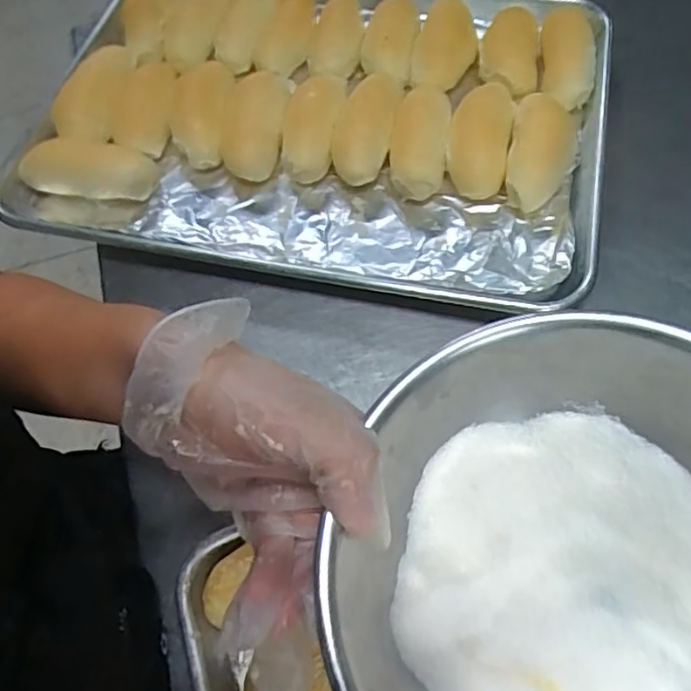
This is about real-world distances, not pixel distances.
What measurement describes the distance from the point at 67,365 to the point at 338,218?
0.24 m

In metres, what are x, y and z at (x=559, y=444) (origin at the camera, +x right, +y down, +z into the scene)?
(0.093, 0.043, 0.259)

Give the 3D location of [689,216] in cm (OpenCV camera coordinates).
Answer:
(25.8, -9.7, 44.0)

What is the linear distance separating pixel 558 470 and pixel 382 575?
87 mm

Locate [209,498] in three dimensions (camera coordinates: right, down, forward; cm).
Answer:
(-5.5, 6.2, 25.0)

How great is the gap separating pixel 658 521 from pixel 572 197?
0.27m

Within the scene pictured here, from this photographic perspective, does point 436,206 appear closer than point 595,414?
No

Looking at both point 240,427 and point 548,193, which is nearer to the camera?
point 240,427

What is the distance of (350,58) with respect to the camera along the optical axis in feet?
1.78

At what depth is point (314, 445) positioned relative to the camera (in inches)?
7.93

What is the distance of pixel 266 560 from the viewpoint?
8.75 inches

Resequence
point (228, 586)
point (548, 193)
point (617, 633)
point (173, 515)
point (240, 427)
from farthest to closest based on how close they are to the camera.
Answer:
point (548, 193) → point (173, 515) → point (228, 586) → point (617, 633) → point (240, 427)

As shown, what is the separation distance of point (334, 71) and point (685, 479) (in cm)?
41.7

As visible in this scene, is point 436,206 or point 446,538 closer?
point 446,538

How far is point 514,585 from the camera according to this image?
237 mm

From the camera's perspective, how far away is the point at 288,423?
20.0 centimetres

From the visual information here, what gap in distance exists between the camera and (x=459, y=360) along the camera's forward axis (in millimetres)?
234

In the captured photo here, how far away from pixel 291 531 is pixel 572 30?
0.50m

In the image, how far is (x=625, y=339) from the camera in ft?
0.74

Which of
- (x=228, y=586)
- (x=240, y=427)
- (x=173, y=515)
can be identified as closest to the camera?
(x=240, y=427)

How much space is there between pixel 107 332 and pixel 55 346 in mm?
40

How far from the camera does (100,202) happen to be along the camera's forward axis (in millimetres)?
492

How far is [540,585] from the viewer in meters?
0.24
